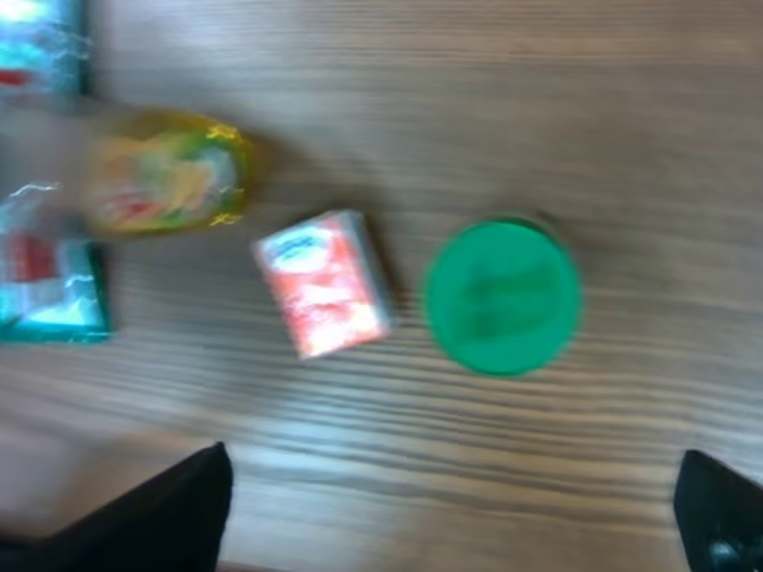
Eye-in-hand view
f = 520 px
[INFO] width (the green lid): 6.3cm
